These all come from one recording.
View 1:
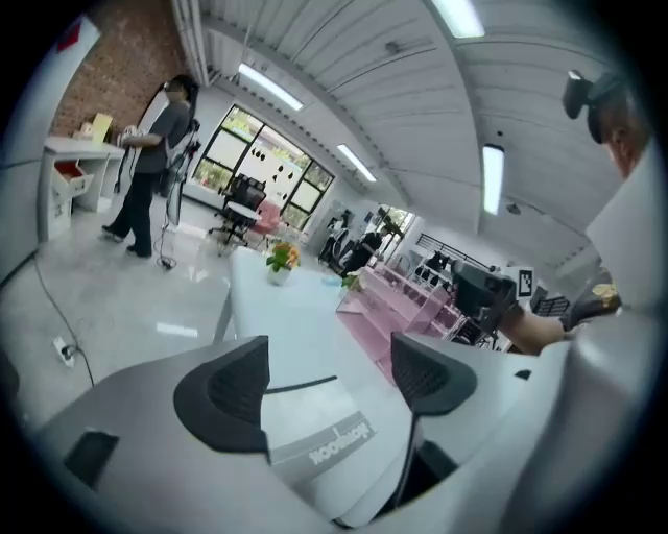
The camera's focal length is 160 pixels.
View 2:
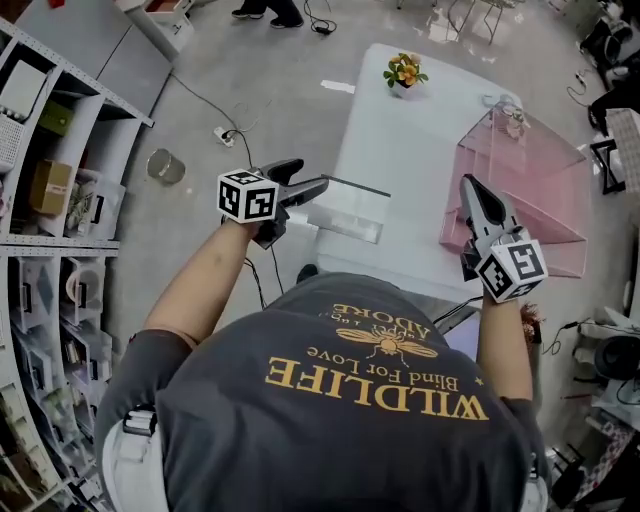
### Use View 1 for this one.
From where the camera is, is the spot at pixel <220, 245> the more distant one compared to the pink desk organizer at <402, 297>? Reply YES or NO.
YES

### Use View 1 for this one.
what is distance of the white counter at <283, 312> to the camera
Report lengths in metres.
0.41 metres

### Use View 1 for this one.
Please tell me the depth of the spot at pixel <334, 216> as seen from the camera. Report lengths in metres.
4.90 metres

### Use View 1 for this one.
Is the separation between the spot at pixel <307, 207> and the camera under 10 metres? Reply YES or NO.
YES

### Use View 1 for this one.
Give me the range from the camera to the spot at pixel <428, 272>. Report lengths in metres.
2.96 metres

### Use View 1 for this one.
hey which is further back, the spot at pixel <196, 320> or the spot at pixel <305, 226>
the spot at pixel <305, 226>

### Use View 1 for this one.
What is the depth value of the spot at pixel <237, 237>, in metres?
2.53 metres

